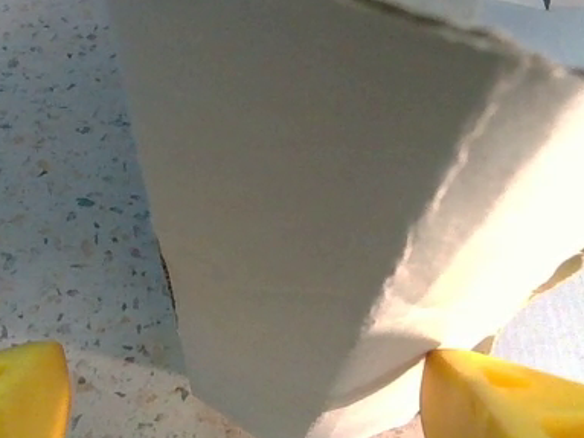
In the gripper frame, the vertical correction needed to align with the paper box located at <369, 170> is 0.046 m up.
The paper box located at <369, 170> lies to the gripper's right.
